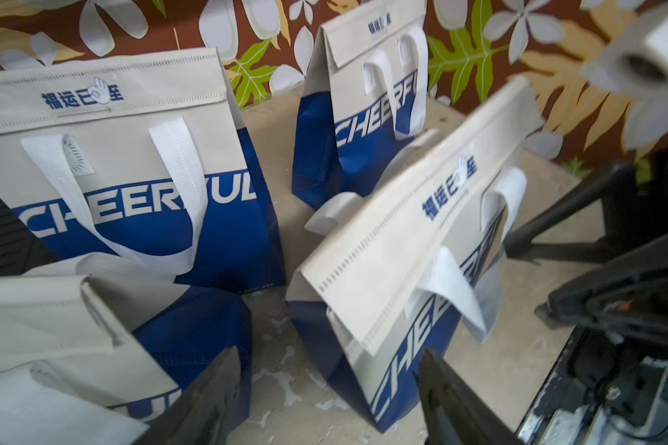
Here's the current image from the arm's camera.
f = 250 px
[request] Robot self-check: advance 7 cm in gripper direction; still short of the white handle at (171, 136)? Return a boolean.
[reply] true
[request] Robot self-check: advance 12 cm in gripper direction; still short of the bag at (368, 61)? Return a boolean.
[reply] true
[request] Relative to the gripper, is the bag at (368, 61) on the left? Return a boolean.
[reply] false
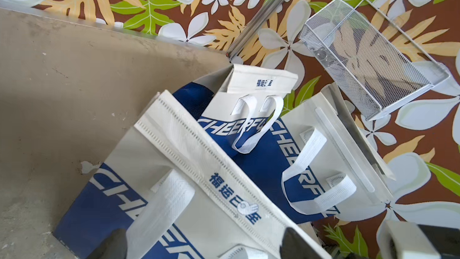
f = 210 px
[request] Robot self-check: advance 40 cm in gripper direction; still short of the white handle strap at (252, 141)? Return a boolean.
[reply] false
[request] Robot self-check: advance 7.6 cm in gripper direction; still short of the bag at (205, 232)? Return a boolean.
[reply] false
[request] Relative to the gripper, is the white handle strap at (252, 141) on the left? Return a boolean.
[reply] false
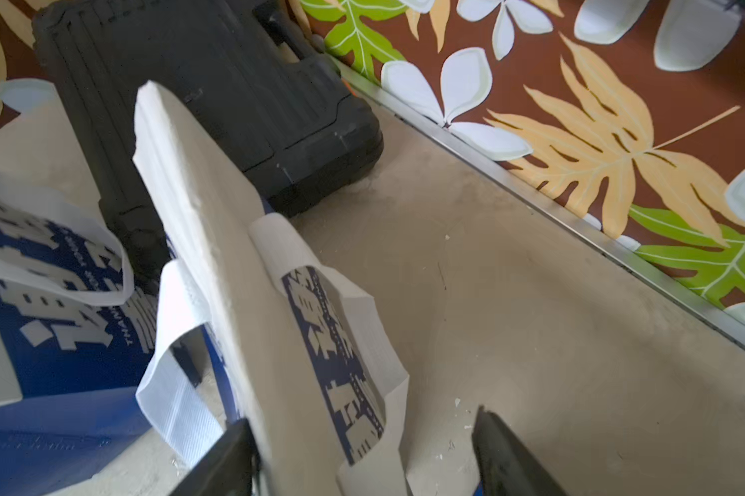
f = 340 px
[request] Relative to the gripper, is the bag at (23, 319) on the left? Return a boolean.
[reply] true
